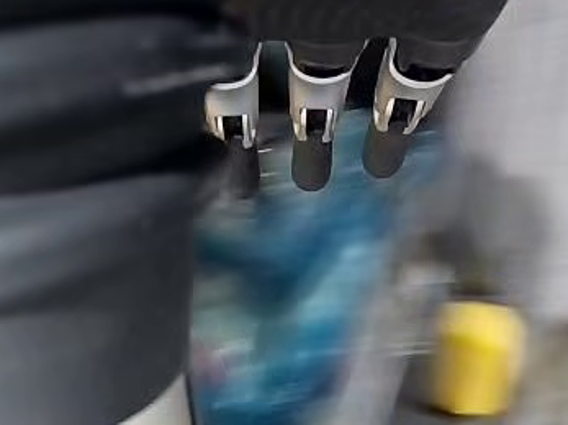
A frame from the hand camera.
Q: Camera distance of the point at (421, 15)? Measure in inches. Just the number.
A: 3.1
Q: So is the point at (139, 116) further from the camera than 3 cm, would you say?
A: Yes.
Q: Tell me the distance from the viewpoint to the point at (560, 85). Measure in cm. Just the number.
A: 58.6
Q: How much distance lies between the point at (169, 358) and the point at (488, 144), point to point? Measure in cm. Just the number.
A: 61.4
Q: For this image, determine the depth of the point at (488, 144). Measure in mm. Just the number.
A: 607
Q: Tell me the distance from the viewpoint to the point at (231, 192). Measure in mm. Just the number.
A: 169
